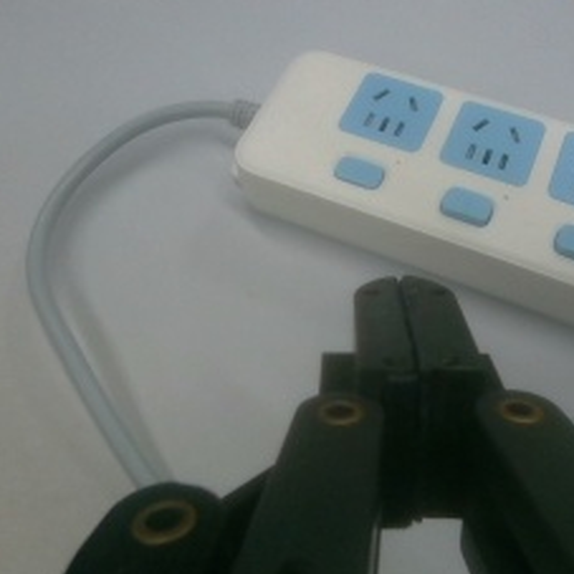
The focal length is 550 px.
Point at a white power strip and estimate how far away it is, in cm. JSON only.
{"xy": [506, 198], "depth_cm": 20.1}
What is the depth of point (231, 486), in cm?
18.6
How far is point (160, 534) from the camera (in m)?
0.056
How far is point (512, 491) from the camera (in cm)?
6.1
